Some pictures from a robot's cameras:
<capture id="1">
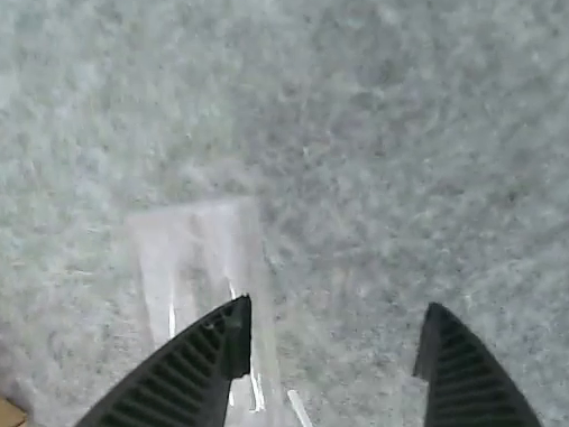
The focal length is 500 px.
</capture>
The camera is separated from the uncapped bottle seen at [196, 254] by 20.3 cm.
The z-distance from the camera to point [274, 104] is 20.1 cm.
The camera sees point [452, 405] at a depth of 9.2 cm.
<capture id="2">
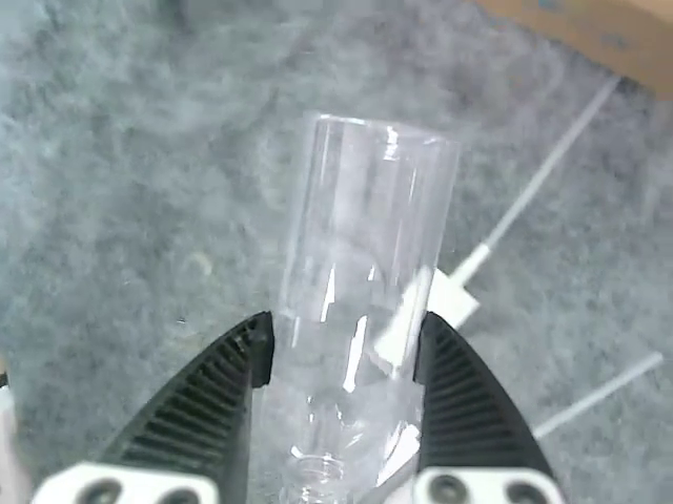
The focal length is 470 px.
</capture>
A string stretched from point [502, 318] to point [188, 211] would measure 12.7 cm.
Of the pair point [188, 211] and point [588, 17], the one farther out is point [188, 211].
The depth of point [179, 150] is 17.6 cm.
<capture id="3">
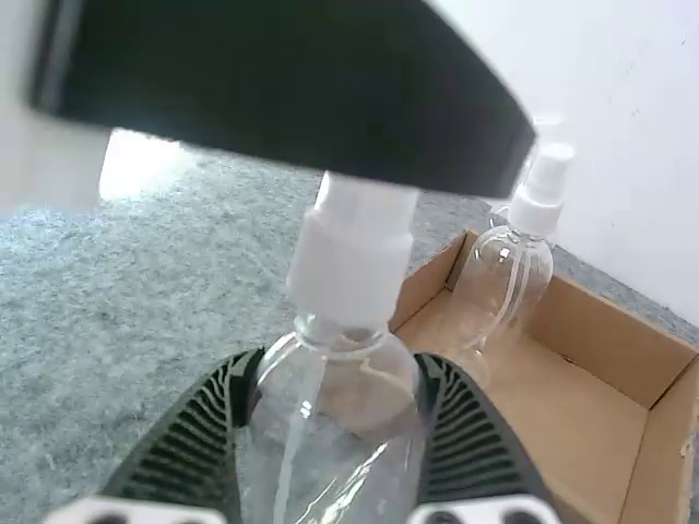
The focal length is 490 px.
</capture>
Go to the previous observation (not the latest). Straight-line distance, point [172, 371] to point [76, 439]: 5.4 cm.
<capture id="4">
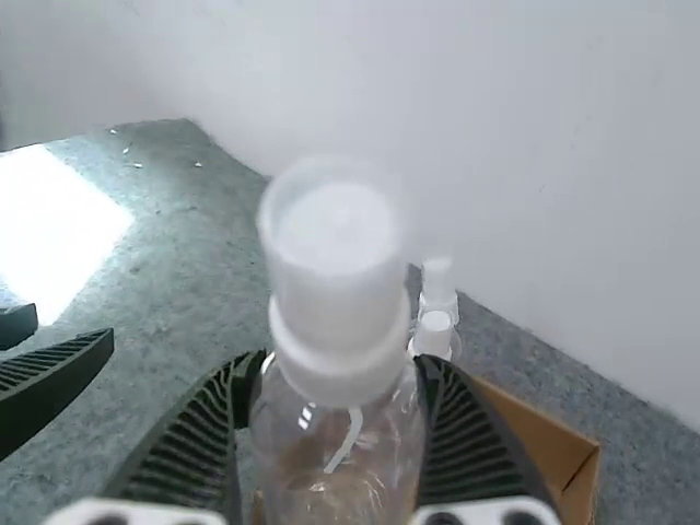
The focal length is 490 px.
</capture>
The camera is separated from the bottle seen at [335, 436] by 10.8 cm.
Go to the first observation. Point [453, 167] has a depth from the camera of 17.6 cm.
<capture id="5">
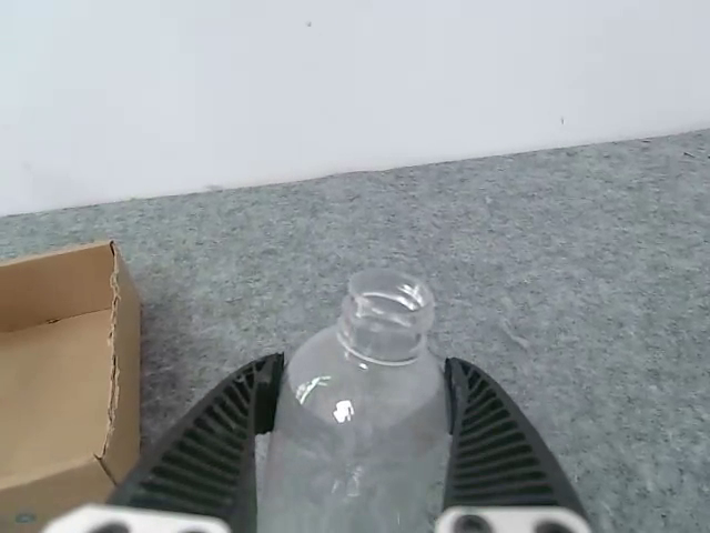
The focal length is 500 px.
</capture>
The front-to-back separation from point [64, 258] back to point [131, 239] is 10.1 cm.
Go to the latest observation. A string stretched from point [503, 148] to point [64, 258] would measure 39.2 cm.
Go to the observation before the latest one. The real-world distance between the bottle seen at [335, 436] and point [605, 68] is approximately 36.1 cm.
